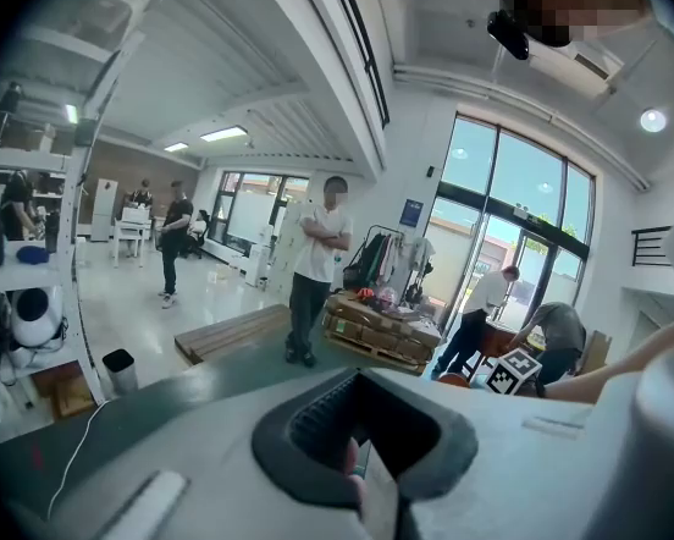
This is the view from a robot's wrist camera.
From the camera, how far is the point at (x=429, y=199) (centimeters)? about 271.9 centimeters
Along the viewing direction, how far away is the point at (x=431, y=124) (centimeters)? about 260.9 centimeters
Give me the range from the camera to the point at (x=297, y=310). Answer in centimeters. about 145.0 centimeters
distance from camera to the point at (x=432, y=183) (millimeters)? about 2693 millimeters
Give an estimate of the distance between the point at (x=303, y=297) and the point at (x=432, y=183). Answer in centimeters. about 278.7 centimeters
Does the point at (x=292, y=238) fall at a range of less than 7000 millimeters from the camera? yes
